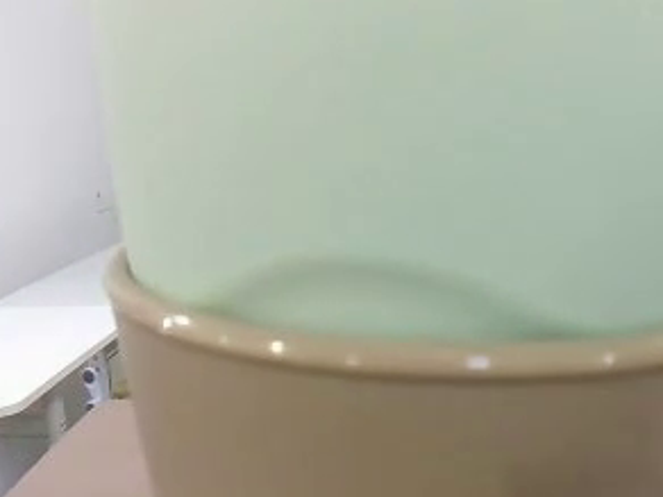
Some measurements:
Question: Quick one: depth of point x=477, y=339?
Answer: 65 mm.

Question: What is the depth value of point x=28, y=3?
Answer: Its depth is about 2803 mm.

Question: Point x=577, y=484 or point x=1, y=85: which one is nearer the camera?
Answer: Point x=577, y=484 sits closer.

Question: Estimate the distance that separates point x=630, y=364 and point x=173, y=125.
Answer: 43 mm

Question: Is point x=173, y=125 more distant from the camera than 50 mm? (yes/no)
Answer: Yes.

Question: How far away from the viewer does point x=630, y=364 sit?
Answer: Estimated at 63 mm.

